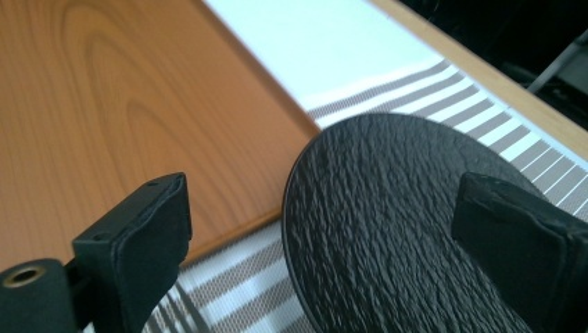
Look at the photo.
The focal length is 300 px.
* **the spot at (126, 283) distance from viewpoint:** 6.2 cm
* **the spot at (57, 57) → the spot at (463, 303) length:** 36.4 cm
* **further back: the spot at (540, 83) or the spot at (445, 77):** the spot at (540, 83)
* **the spot at (530, 229) observed depth:** 6.7 cm
